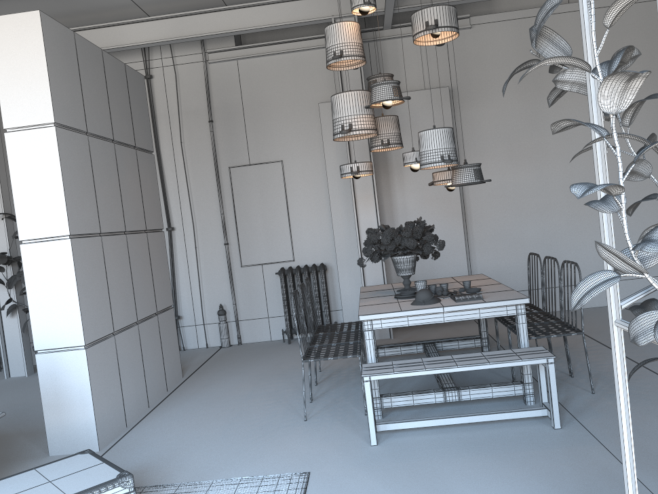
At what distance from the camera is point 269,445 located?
4.19 metres

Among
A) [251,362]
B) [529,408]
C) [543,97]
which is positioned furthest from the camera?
[543,97]

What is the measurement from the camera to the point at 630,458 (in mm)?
1676

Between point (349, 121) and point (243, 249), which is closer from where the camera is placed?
point (349, 121)

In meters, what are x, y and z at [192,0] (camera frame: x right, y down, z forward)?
(-1.64, -2.97, 7.26)

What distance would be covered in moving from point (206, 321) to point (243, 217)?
1.48 metres

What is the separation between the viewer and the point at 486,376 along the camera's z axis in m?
5.22

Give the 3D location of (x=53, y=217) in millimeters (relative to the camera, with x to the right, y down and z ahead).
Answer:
(-2014, -215, 4400)

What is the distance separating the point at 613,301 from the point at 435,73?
653 centimetres

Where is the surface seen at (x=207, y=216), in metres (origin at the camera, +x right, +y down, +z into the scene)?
(-1.62, -0.41, 8.00)

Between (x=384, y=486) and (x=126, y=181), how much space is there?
366 centimetres

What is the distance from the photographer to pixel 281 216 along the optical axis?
793 centimetres

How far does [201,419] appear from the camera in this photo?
4.97 meters

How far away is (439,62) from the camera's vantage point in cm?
771

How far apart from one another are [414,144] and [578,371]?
142 inches

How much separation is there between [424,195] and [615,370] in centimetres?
605

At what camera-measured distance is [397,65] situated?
25.4 feet

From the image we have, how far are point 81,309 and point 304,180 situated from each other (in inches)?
157

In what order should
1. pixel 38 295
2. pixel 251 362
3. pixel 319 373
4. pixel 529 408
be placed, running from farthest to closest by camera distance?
pixel 251 362 > pixel 319 373 > pixel 38 295 > pixel 529 408

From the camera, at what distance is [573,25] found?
7582mm

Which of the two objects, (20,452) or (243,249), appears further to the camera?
(243,249)

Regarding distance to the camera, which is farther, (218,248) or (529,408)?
(218,248)

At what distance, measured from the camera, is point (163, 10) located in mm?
7477
